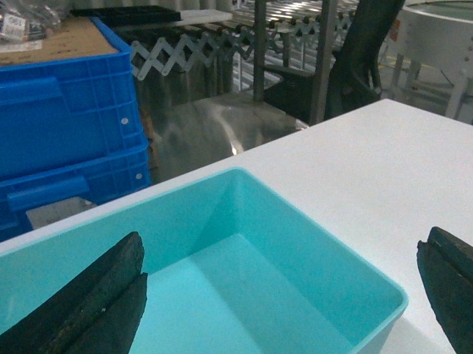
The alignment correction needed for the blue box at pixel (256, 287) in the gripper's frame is 0.7 centimeters left and 24.9 centimeters down.
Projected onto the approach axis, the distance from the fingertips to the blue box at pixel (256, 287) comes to 18.2 centimeters.
